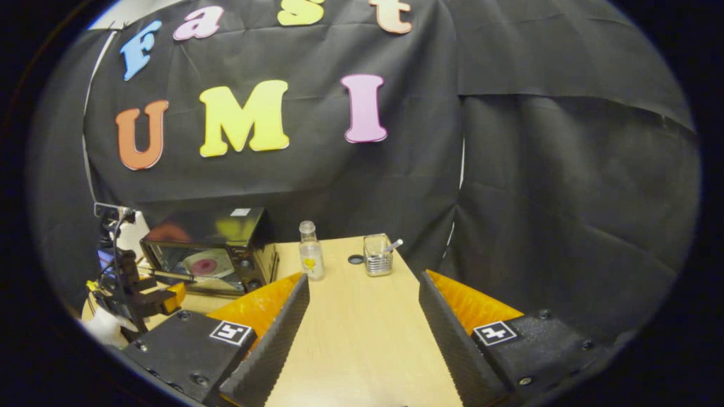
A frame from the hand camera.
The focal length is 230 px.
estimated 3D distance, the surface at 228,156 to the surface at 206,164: 0.09 m
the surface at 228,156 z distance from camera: 0.70 m
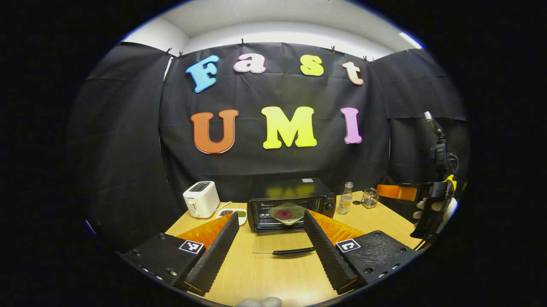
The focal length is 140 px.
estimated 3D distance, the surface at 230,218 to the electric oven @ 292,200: 0.33 m
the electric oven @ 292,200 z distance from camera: 0.43 m
